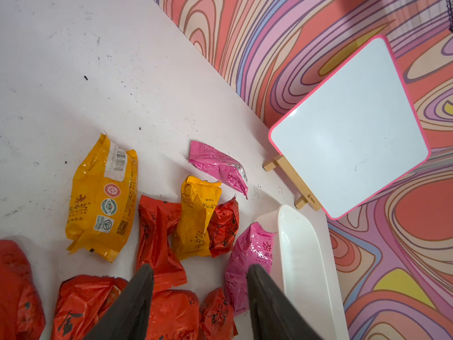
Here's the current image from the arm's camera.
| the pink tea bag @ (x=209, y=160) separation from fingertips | 215 mm. |
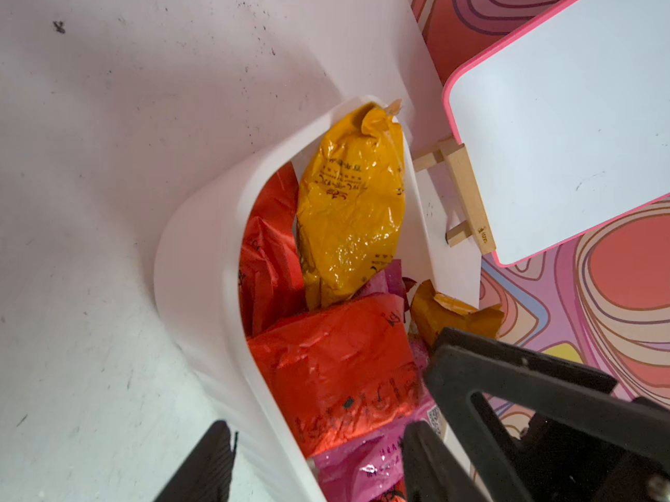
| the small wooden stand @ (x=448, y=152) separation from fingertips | 320 mm. |
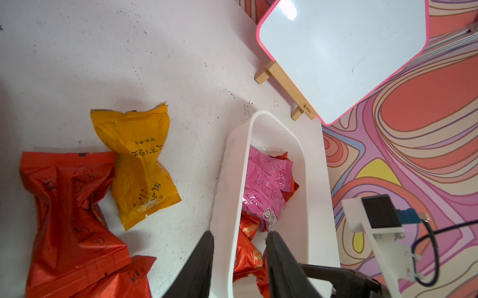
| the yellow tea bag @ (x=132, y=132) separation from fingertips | 110 mm. |
